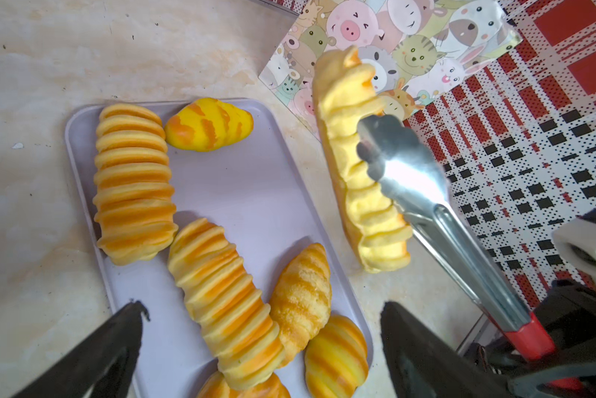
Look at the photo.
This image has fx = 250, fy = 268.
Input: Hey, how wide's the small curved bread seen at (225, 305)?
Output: 6.0 cm
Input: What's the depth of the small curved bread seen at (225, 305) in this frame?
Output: 21.9 cm
